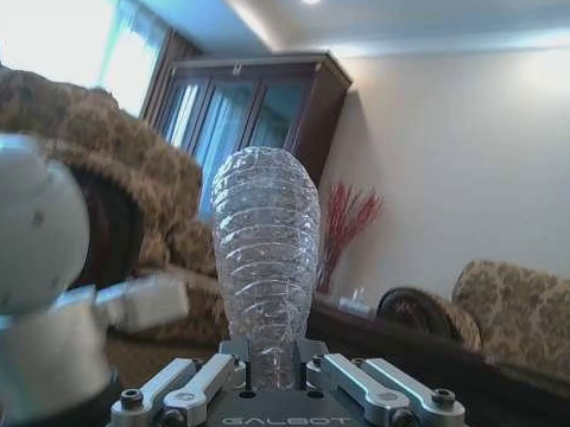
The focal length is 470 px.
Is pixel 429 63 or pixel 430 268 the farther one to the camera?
pixel 429 63

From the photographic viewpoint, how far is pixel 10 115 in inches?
55.44

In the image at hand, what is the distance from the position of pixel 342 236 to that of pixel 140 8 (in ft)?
8.23

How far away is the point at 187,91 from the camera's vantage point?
3967 millimetres

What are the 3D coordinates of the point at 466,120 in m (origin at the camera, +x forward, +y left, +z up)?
(3.064, -1.131, 0.582)

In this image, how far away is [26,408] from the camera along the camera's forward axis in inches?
9.18

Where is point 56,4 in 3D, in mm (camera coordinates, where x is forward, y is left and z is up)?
(3294, 1638, 1504)

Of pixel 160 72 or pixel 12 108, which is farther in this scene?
pixel 160 72

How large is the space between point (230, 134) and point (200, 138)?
0.30m

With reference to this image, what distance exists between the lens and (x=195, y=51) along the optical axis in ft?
14.27

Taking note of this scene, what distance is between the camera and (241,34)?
3.83m

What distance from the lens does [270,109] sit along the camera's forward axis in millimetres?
3441

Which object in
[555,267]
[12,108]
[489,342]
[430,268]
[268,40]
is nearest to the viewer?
[12,108]

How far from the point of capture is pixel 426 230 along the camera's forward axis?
116.76 inches

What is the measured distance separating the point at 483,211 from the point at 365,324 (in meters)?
2.36

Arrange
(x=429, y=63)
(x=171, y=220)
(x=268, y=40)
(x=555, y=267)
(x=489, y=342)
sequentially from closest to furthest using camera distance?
(x=171, y=220) < (x=489, y=342) < (x=555, y=267) < (x=429, y=63) < (x=268, y=40)

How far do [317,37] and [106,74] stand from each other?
5.646ft

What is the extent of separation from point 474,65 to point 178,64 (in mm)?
2335

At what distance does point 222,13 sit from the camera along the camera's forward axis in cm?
359.9

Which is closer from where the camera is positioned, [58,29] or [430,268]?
[430,268]

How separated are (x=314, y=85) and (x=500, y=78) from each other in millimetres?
1150

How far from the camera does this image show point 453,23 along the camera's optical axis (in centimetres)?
329.1

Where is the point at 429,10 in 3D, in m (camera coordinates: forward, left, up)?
(3.243, -0.946, 1.344)
